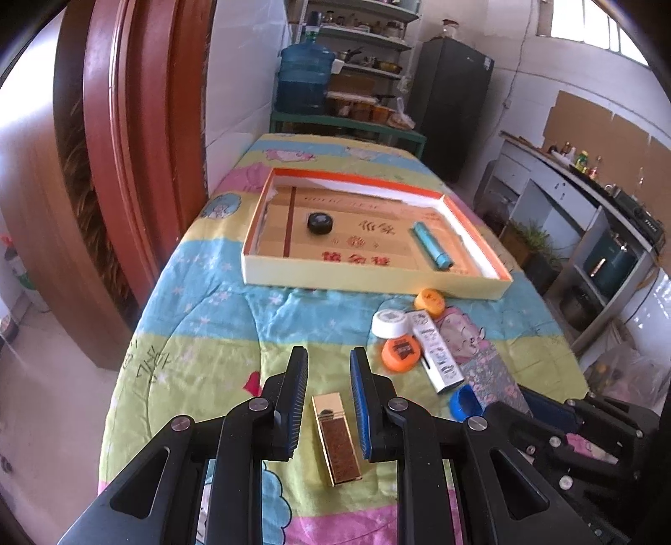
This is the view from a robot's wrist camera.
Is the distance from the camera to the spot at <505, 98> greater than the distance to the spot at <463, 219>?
yes
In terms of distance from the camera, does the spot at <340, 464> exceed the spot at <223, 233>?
no
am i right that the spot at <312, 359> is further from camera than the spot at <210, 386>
yes
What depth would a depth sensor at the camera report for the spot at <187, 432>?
6.1 centimeters
